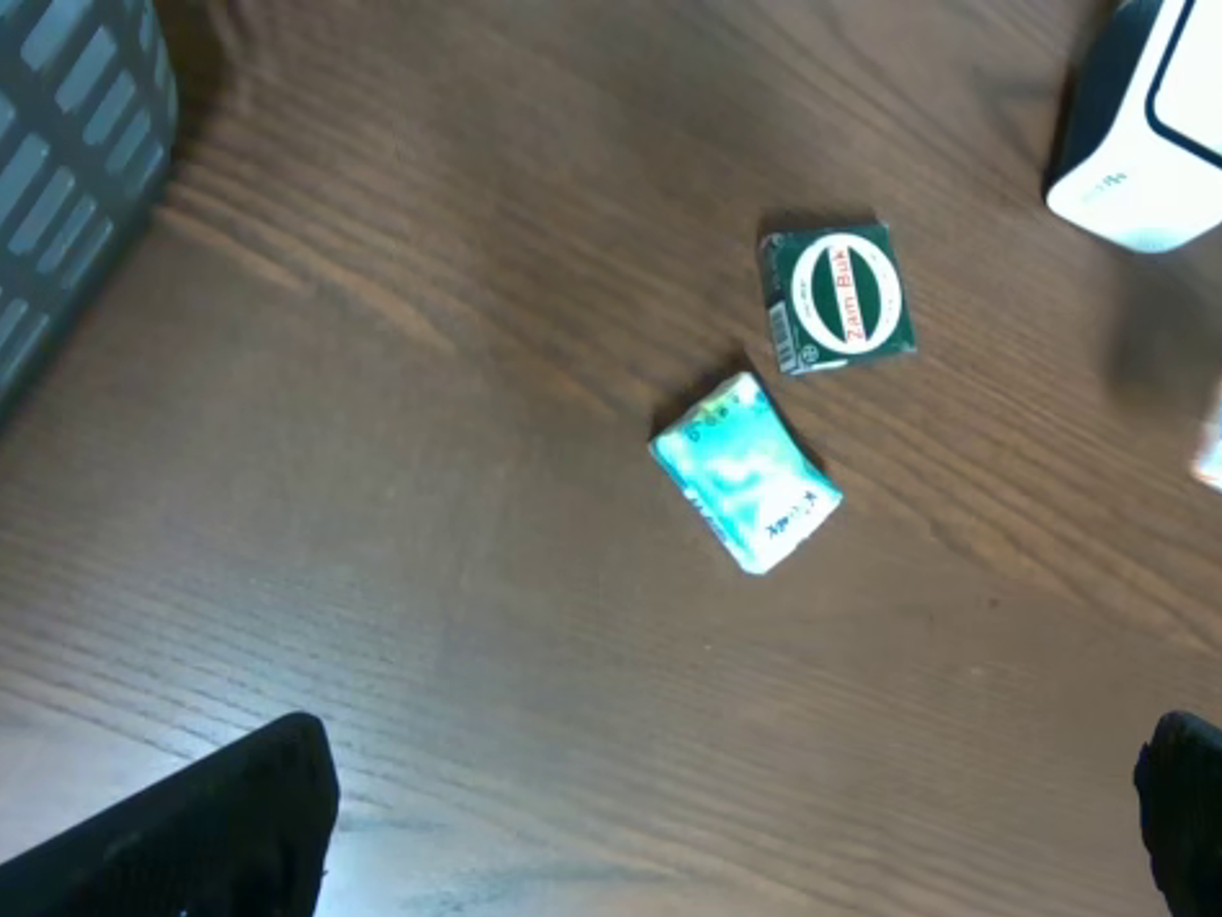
Query: What is the true length of the teal packet at (737,466), not its size in pixels? A rough figure will do.
Result: roughly 75 millimeters
Query: Tell me if the teal packet at (737,466) is wider than 75 millimeters. Yes or no?
Result: no
Query: Give me the range from the camera to the teal packet at (737,466). A rough figure will do.
Result: roughly 360 millimeters
Query: Do you know how wide the round label is? A rough figure will do.
Result: roughly 54 millimeters
Query: Length of the straight line joining the teal packet at (737,466) and the round label at (846,282)? A rough figure will do.
Result: roughly 105 millimeters
